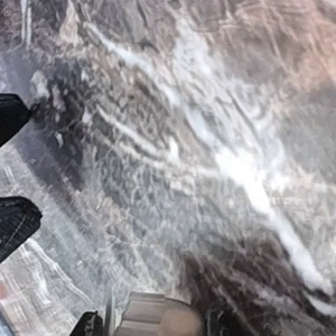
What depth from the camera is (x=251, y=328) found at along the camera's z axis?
9.1 centimetres

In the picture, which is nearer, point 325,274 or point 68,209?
point 325,274

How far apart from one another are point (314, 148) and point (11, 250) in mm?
108

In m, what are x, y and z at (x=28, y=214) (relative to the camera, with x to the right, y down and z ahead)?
(-0.045, 0.016, 0.119)

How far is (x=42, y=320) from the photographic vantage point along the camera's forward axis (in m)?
0.255

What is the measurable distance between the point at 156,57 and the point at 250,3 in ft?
0.096

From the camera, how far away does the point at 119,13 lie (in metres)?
0.093

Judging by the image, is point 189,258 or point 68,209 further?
point 68,209

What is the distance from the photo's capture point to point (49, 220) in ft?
0.568

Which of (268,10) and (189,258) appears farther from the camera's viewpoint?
(189,258)

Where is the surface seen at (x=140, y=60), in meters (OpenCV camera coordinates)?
(-0.007, -0.026, 0.092)

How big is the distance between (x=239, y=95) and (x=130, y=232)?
64 mm

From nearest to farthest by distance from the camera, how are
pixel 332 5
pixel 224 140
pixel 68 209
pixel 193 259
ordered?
1. pixel 332 5
2. pixel 224 140
3. pixel 193 259
4. pixel 68 209

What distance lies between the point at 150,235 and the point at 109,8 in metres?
0.065

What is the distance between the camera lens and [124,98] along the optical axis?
0.333ft

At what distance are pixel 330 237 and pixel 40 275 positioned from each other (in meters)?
0.191

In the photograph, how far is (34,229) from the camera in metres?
0.125

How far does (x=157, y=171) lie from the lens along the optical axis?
0.329 ft

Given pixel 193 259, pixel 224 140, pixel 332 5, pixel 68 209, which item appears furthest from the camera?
pixel 68 209

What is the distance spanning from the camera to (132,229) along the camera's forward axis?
0.389 feet

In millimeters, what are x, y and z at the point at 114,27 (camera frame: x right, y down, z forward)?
(-14, -37, 96)

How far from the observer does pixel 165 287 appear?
0.377 ft
